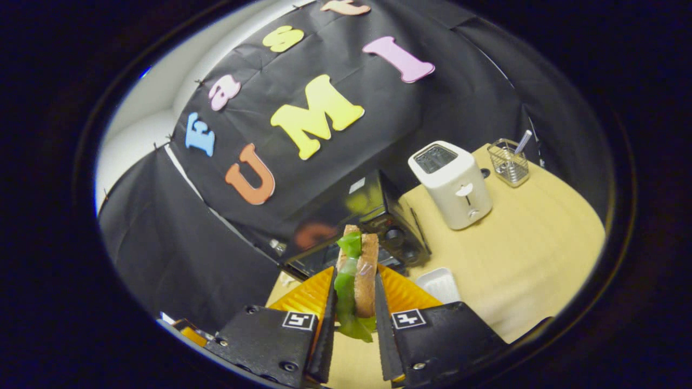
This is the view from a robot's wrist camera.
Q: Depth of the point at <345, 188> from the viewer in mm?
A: 742 millimeters
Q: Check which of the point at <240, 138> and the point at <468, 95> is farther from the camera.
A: the point at <240, 138>
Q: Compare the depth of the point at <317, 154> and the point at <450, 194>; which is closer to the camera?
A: the point at <450, 194>
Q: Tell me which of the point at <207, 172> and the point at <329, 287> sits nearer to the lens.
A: the point at <329, 287>
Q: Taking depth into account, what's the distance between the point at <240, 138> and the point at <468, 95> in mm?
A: 1069 millimeters
